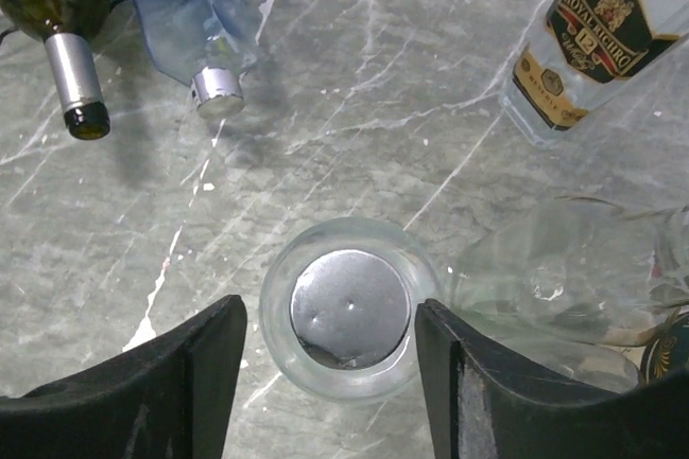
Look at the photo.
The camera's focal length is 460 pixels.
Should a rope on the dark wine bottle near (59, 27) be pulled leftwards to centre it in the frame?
no
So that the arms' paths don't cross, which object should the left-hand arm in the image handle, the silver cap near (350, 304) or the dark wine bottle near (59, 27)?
the dark wine bottle
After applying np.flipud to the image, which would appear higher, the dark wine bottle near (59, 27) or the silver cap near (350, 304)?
the silver cap
